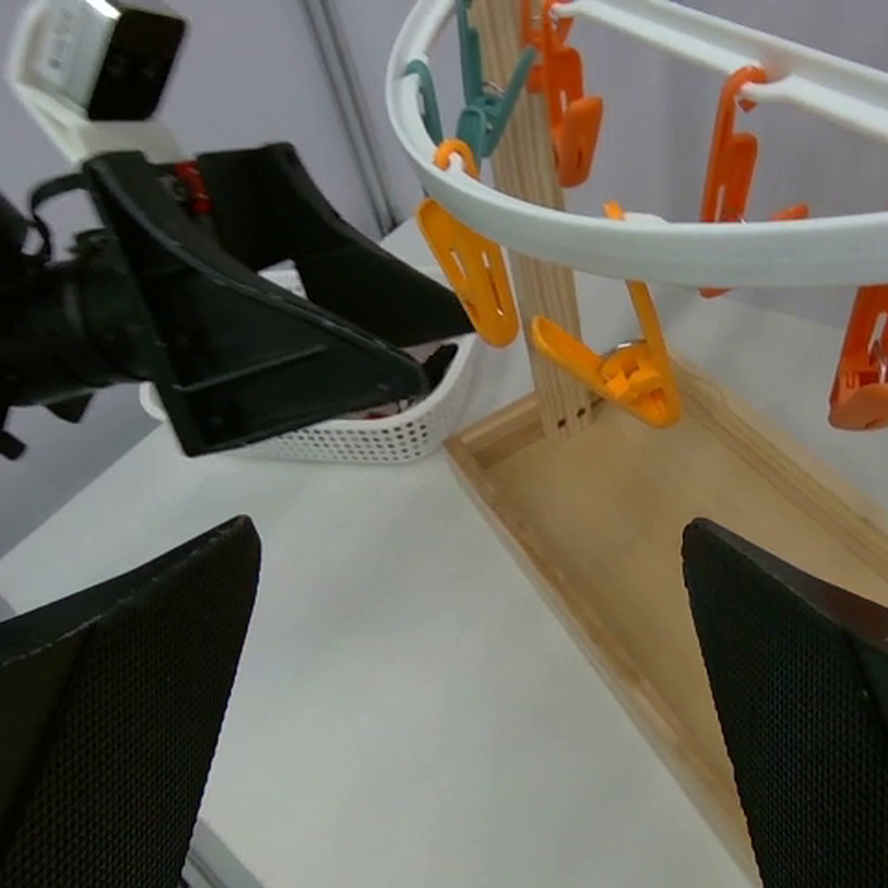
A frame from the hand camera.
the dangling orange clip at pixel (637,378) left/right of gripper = right
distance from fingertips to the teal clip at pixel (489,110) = 20.2 centimetres
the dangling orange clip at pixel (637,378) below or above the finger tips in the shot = above
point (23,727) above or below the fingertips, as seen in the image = below
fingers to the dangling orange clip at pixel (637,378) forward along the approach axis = 6.6 centimetres
